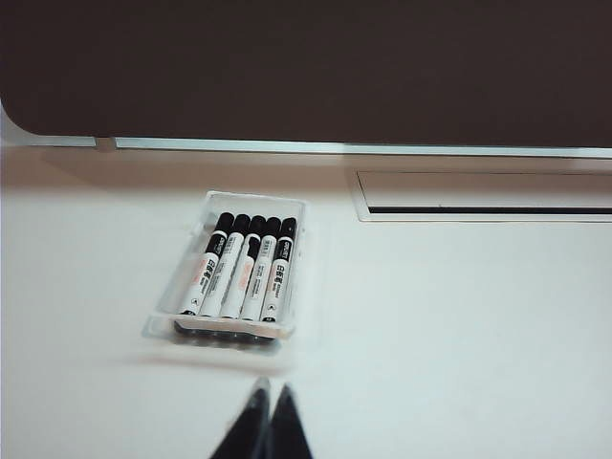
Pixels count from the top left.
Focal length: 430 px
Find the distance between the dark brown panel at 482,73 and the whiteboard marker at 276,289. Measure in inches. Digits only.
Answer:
14.3
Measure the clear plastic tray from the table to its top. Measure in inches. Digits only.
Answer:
1.3
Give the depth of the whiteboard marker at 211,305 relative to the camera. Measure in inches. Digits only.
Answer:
13.1
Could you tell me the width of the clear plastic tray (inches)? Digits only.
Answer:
4.0
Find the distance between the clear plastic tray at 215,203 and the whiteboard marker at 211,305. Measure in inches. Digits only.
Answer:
5.3
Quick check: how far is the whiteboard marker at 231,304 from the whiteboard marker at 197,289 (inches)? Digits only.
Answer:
1.3
